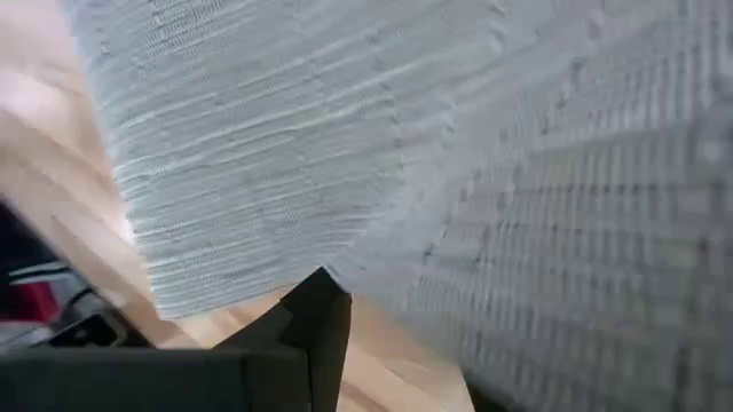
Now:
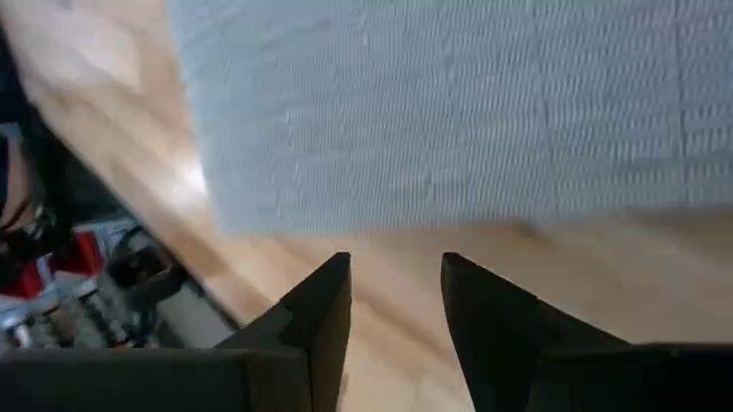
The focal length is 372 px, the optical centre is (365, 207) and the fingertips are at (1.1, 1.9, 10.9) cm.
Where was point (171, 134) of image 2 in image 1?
[110, 197]
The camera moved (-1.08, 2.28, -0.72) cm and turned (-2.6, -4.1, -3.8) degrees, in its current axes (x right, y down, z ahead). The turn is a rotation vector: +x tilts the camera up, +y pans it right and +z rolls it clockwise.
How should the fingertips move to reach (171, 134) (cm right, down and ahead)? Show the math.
Match in image 1: (110, 197)
Lens distortion: small
Corrected for the turn = (110, 197) rotated by (2.6, 4.1, 3.8) degrees = (148, 166)
Parallax in y = 166 - 134 = 32 px
Pixels from centre = 166 - 207 = -41 px
Depth = (focal length · move down - pixels from centre · move ahead) / parallax = (372 · 2.28 - (-41) · (-0.72)) / 32 = (848.16 - 29.52) / 32 = 818.64 / 32 = 25.6 cm
Right of the camera ≈ -13.5 cm
Down from the camera ≈ -5.1 cm
From the fingertips = (right, down, depth) - fingertips = (-13.5, -5.1, 25.6) - (1.1, 1.9, 10.9) = (-14.6, -7.0, 14.7) cm
Is that point where the fingertips would close? no
